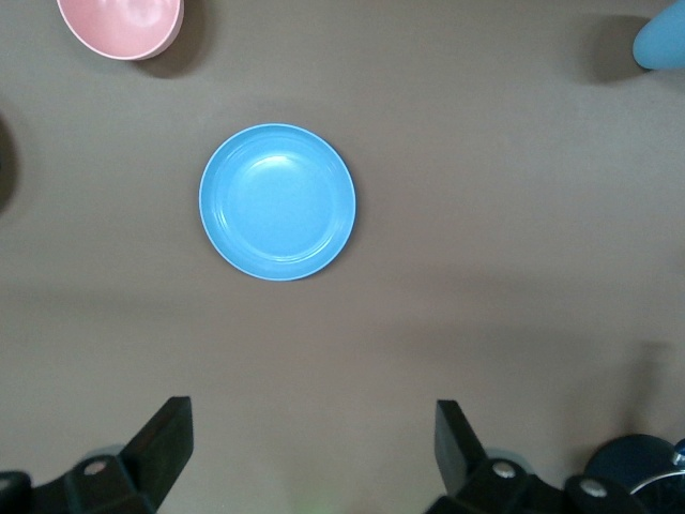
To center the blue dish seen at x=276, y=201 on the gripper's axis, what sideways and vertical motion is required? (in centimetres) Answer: Go 7.5 cm to the left and 8.9 cm up.
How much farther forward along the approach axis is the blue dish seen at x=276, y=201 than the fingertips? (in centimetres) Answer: Roughly 39.3 cm.
